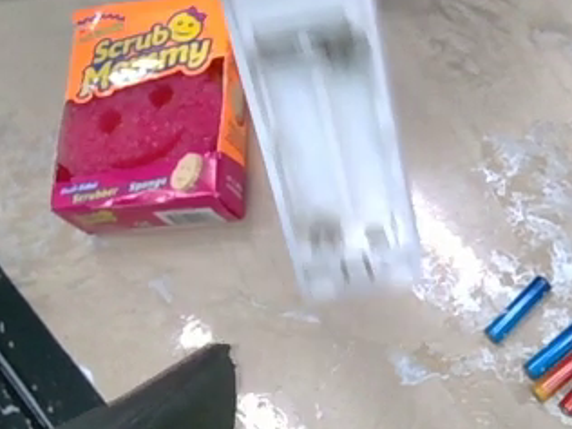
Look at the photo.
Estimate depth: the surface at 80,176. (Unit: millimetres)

441

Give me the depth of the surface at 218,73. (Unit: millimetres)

439

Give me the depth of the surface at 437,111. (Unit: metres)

0.427

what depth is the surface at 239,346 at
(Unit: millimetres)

418

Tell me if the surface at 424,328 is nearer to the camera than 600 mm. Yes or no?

yes

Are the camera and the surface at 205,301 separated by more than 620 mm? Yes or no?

no

